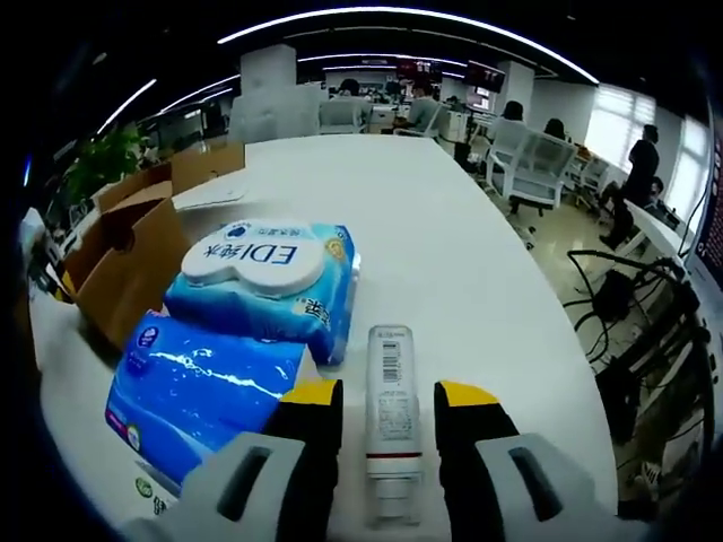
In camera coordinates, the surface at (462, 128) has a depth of 294 cm.
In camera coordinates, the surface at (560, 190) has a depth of 133 cm.
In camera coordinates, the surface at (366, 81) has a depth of 341 cm.
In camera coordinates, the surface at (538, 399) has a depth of 13 cm.
